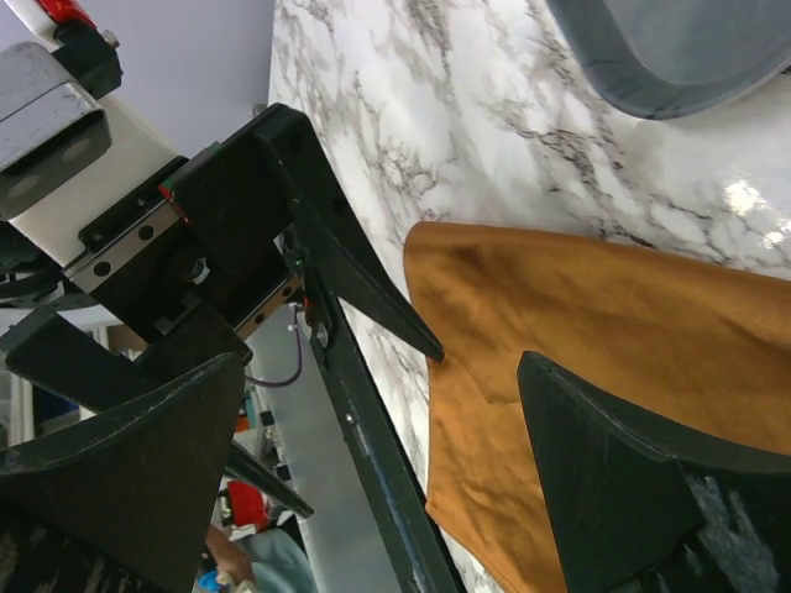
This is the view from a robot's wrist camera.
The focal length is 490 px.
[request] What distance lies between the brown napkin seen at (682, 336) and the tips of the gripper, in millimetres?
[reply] 117
